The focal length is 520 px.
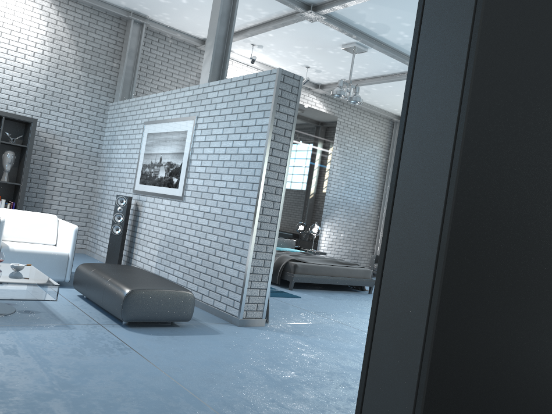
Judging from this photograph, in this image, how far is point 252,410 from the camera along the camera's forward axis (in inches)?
113

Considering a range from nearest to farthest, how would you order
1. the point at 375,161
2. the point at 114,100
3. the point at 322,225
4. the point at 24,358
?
the point at 24,358 < the point at 114,100 < the point at 322,225 < the point at 375,161

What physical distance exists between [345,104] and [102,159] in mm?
5807

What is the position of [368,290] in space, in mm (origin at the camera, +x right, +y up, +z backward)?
(1695, -1530, -9462)

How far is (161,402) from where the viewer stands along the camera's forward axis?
278cm

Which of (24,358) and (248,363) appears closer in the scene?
(24,358)

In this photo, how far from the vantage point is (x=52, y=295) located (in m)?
4.07

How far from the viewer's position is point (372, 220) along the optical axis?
1270 cm

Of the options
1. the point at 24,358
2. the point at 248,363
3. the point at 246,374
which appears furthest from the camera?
the point at 248,363

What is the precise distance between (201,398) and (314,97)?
9.06 metres

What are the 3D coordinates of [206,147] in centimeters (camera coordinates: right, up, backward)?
(-78, 67, -582)

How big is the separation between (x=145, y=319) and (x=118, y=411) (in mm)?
1722

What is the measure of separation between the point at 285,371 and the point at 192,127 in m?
3.39

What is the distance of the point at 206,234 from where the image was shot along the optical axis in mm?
5563

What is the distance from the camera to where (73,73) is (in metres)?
8.09

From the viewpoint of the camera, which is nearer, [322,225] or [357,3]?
[357,3]

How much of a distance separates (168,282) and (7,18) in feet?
17.3

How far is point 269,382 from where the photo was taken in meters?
3.40

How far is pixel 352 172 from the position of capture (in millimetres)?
12115

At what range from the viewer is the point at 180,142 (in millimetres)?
6305

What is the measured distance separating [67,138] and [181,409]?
643cm

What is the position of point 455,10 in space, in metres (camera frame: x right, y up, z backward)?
(0.17, 0.18, -0.47)

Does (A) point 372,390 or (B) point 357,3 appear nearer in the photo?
(A) point 372,390
